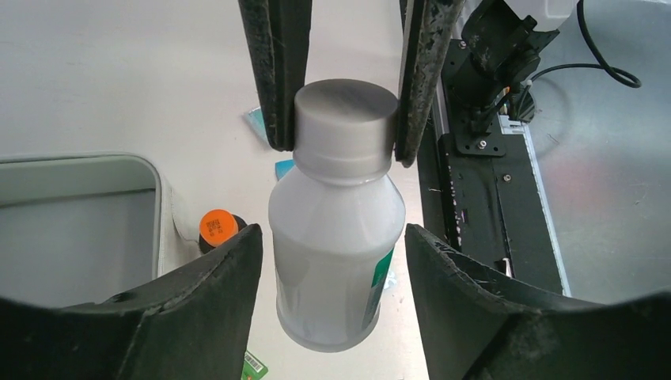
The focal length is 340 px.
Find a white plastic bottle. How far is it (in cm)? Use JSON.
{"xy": [336, 207], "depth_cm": 9.8}
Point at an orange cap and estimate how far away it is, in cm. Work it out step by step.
Pixel: (217, 222)
Edges: (201, 236), (232, 216)
Span in pixels = √((232 - 201)² + (236 - 216)²) = 37 px
Physical span ≈ 2.9 cm
Depth = focal length × physical span / span in pixels = 340 × 2.9 / 37 = 26.6 cm
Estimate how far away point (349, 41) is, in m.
0.498
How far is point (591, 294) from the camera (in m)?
0.395
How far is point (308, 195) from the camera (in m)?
0.099
